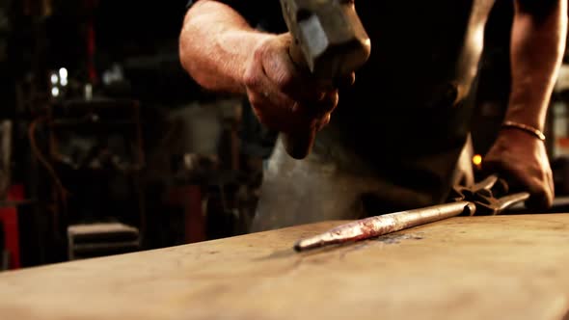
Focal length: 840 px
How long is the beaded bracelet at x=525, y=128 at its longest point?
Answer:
6.9 cm
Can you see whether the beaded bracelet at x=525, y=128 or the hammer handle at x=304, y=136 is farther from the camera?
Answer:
the beaded bracelet
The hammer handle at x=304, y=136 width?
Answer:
3.5 cm
